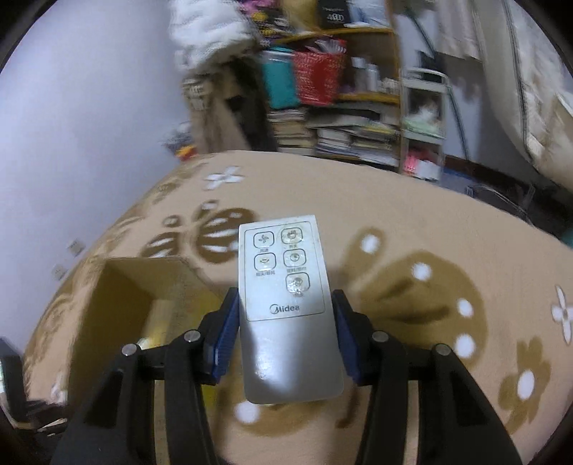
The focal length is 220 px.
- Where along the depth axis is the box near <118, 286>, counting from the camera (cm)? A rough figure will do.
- That's 22 cm.
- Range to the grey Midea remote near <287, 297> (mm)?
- The camera is 111 mm from the grey Midea remote near <287, 297>.
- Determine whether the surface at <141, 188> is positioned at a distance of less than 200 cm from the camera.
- Yes
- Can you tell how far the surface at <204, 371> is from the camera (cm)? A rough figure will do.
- 6 cm from the camera.
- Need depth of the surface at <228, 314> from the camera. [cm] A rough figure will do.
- Its depth is about 9 cm.
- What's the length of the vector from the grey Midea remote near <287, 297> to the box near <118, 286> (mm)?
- Around 247 mm, point to point.
